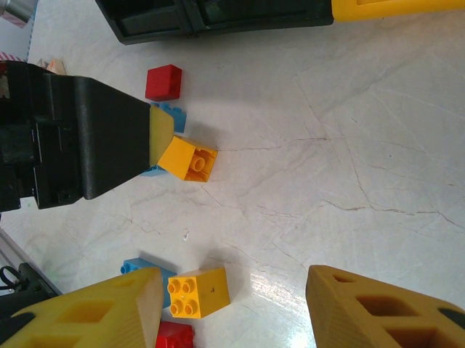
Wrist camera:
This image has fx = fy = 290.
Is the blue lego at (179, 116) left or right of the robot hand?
Left

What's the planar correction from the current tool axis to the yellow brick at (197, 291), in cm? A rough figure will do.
Left by 3 centimeters, down by 11 centimeters

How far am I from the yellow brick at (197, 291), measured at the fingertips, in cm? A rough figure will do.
Approx. 14 centimeters

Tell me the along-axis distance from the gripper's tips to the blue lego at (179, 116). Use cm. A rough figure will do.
Approx. 22 centimeters

